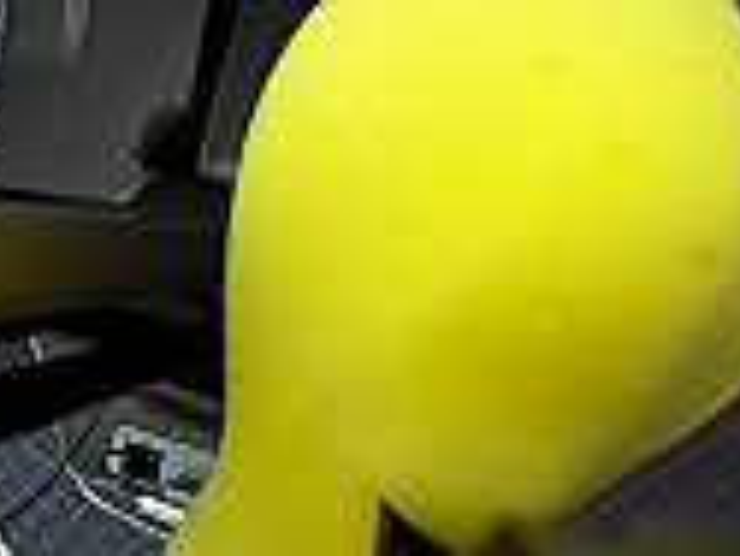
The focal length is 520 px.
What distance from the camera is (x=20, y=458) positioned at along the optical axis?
2.980 feet

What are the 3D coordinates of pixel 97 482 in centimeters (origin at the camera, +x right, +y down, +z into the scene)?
(-23.6, 17.8, 43.5)

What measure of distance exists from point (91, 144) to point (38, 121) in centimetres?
7.1

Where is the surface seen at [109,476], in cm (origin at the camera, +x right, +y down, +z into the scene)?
(-22.4, 17.0, 43.1)

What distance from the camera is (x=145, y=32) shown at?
449 mm

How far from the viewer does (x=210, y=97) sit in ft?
1.49

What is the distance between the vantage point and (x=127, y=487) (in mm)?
417

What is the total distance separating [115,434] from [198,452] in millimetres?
83

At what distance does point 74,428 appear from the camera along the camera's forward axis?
460 millimetres

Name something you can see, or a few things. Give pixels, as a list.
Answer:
- bright yellow sponge (518,269)

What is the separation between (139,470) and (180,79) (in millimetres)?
338

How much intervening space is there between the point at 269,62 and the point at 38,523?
3.140ft

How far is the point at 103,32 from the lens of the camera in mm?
461

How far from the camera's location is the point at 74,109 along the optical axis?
1.532ft

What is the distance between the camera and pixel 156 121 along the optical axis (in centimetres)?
43.3
